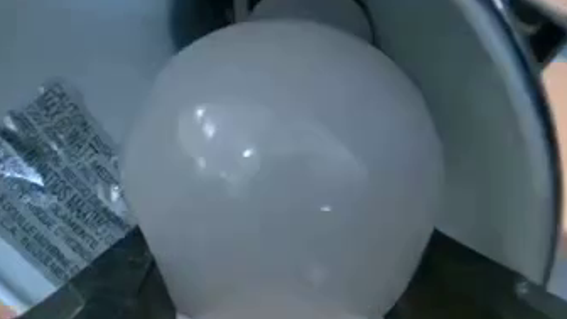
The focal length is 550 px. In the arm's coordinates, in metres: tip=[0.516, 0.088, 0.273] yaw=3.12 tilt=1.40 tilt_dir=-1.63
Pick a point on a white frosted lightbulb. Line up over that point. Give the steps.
White frosted lightbulb: pixel (282, 184)
Going straight down, the gripper lands at: (285, 239)
Gap right in the picture: about -0.010 m
Gap up in the picture: about -0.022 m, after correcting for the viewing angle (in raw pixels, the point is above the landing spot)
Picture right, in the arm's axes = (cos(yaw), sin(yaw)) = (cos(3.12), sin(3.12)) = (-1.000, 0.022)
Picture up, in the arm's axes = (-sin(yaw), cos(yaw)) = (-0.022, -1.000)
Move = gap right * picture right + gap up * picture up = -0.010 * (-1.000, 0.022) + (-0.022) * (-0.022, -1.000) = (0.010, 0.022) m
Goal = tip + move = (0.516, 0.088) + (0.010, 0.022) = (0.526, 0.110) m
Distance to move = sqrt(0.010^2 + 0.022^2) = 0.024 m
Lined up already (within 0.02 m)? 0.024 >= 0.02, so no
